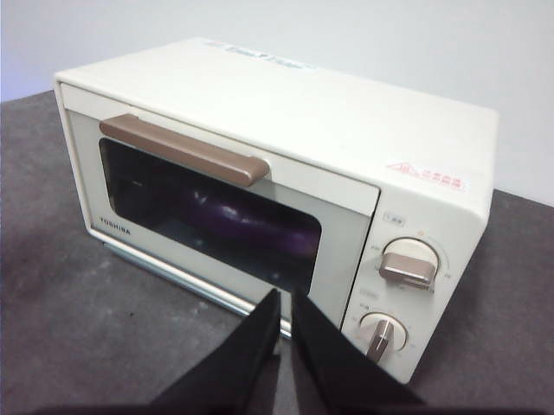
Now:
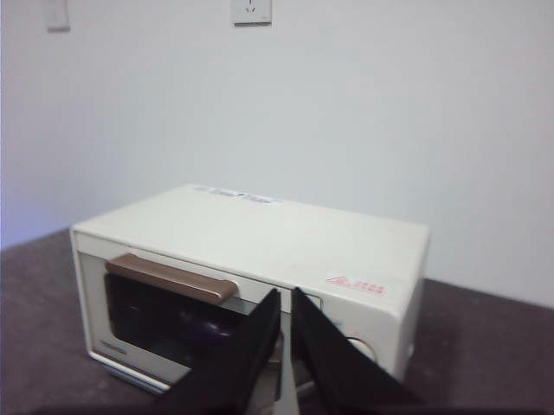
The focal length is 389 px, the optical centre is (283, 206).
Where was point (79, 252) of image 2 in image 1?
[66, 109]
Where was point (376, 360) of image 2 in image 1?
[438, 266]
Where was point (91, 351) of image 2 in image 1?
[90, 228]
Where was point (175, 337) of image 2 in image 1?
[187, 220]
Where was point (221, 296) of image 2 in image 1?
[250, 177]
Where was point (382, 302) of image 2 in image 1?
[463, 198]
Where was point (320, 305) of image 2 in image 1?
[378, 197]
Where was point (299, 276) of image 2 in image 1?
[351, 160]
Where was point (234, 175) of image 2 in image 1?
[247, 39]
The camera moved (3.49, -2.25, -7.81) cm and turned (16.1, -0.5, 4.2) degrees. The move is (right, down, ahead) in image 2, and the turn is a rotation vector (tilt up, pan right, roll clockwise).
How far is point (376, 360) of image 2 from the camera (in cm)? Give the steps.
Same point in image 1: (438, 266)
Lens distortion: small
Without the rotation = (438, 266) rotated by (-16.1, 0.5, -4.2) degrees = (464, 373)
Disparity in x = 464 - 376 = 88 px
Pixels from centre = 464 - 283 = 181 px
Depth = (focal length × move right - pixels from centre × move ahead) / disparity = (389 × 3.49 - 181 × (-7.81)) / 88 = (1357.61 - (-1413.61)) / 88 = 2771.22 / 88 = 31.5 cm
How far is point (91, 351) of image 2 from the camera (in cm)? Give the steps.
Same point in image 1: (90, 228)
Lens distortion: small
Without the rotation = (90, 228) rotated by (-16.1, 0.5, -4.2) degrees = (89, 357)
Disparity in y = 357 - 351 = 6 px, too small to triangulate
Depth ≈ 49.3 cm
